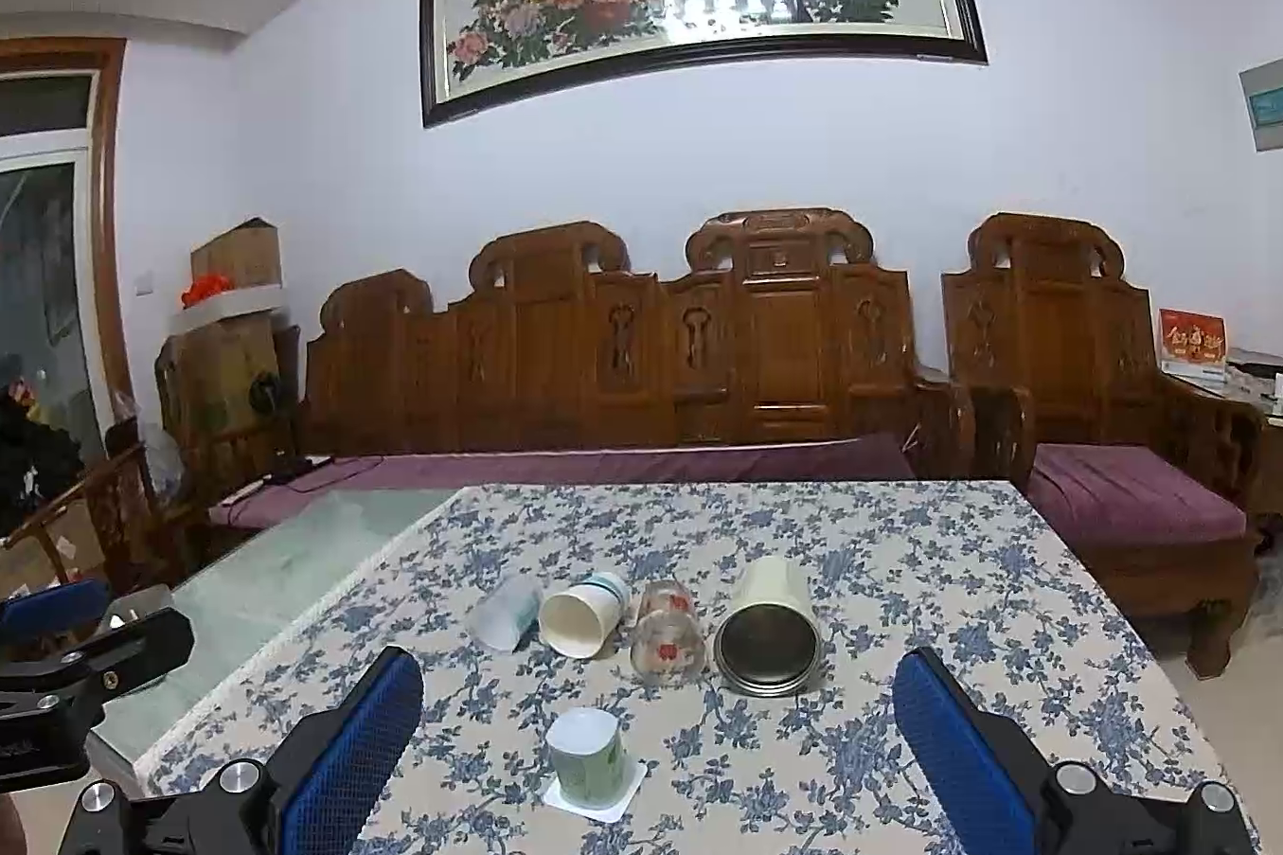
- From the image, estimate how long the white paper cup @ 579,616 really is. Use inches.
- 3.8 inches
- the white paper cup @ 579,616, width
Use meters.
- 0.065 meters
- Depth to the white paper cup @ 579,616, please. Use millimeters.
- 551 millimeters
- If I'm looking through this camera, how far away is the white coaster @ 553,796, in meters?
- 0.391 meters
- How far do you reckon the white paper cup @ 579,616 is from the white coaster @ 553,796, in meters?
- 0.193 meters
